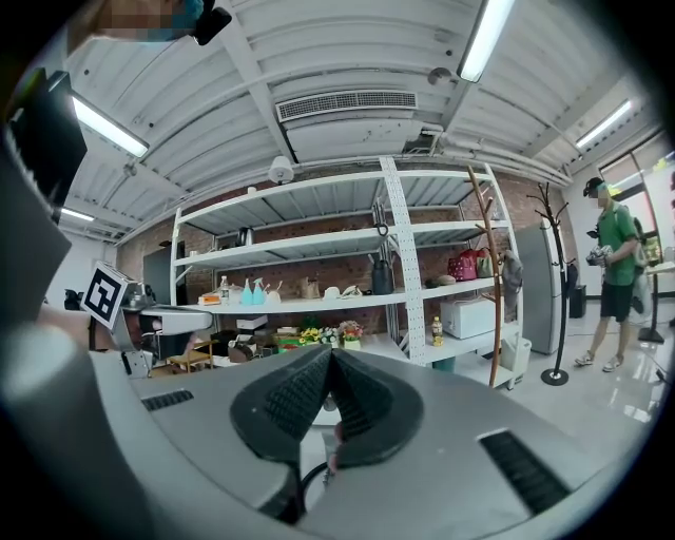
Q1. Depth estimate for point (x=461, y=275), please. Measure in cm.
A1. 101.4

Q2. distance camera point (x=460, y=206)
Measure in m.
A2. 1.464

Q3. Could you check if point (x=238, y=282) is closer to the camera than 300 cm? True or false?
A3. True.

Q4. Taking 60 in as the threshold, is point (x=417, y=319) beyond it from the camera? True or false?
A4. False.

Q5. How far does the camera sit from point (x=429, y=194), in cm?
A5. 128.6

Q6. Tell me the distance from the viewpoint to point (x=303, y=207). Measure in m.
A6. 1.403

